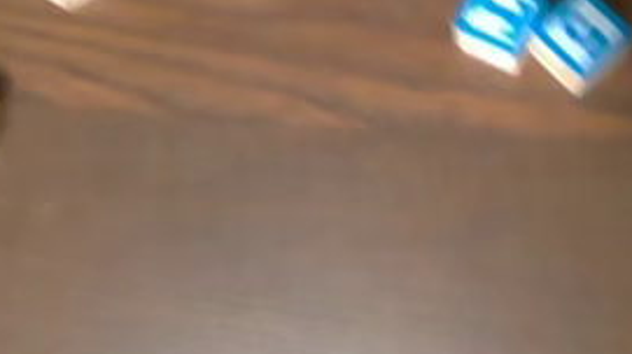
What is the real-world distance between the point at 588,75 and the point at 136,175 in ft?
0.715

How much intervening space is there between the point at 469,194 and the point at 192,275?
135mm

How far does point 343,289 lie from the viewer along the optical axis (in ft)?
1.145

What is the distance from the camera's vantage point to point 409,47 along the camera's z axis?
13.98 inches

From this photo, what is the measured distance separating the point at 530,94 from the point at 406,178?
0.068m

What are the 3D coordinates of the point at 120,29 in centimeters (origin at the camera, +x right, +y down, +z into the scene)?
(-10.2, -7.7, 39.1)

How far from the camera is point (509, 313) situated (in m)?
0.332

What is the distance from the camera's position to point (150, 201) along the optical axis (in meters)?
0.376

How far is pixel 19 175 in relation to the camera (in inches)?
15.51

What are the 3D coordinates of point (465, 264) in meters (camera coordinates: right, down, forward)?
(0.066, 0.038, 0.339)

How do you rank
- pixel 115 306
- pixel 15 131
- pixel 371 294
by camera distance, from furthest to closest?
pixel 15 131, pixel 115 306, pixel 371 294

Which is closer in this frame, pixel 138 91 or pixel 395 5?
pixel 395 5

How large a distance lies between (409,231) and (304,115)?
7.4 cm

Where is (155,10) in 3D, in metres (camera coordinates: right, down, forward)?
(-0.083, -0.087, 0.388)

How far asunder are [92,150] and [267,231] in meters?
0.102

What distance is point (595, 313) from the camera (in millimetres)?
324

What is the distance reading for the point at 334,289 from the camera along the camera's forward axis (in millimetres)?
350

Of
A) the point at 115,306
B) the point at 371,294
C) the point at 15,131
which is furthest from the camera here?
the point at 15,131

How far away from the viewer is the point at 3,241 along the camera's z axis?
391 mm

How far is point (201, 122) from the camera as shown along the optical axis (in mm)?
375

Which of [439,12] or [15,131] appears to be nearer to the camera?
[439,12]

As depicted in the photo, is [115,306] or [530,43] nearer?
[530,43]

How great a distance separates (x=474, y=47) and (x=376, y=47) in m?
0.050
